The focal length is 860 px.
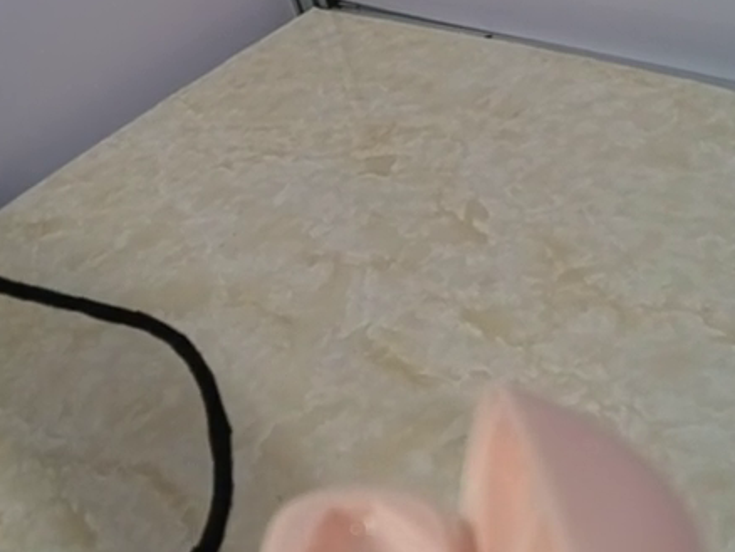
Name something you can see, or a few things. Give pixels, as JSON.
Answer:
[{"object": "black cable", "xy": [193, 363]}]

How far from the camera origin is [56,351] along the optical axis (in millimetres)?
585

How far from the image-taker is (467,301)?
50.1 cm

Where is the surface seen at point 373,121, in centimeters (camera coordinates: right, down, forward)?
(0.5, -12.7, 70.1)

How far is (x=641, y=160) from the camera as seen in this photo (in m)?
0.554

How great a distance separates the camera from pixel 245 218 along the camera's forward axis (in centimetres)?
64.4

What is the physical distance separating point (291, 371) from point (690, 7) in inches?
16.05

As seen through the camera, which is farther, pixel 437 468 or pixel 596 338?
pixel 596 338

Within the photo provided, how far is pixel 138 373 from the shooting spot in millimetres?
540

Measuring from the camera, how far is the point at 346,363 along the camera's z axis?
49.1 centimetres

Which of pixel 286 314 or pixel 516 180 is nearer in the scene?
pixel 286 314

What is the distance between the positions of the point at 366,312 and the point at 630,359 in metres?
0.164

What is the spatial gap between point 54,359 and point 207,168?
228 mm

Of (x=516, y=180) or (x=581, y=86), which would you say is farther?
(x=581, y=86)

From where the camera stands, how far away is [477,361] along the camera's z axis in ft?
1.512

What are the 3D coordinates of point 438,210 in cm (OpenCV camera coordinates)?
(4.8, -4.4, 57.8)

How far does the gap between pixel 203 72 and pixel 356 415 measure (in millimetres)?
608

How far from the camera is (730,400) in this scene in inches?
15.40
